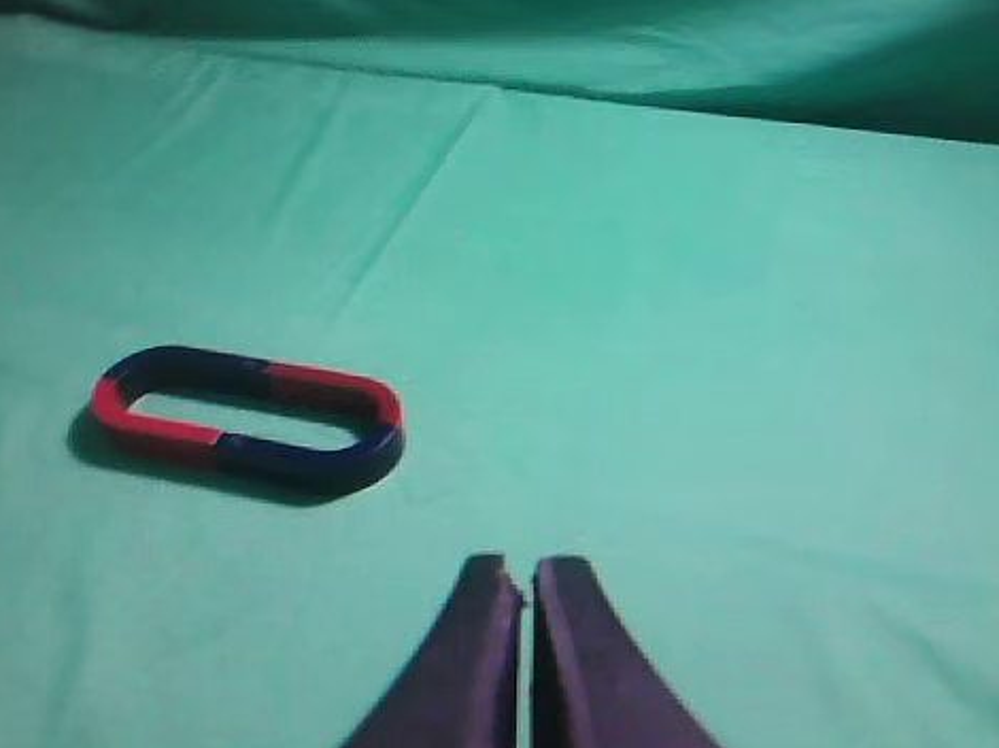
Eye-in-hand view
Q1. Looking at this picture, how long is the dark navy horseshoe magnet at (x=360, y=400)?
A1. approx. 15.4 cm

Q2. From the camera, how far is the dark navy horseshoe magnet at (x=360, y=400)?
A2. approx. 49.8 cm

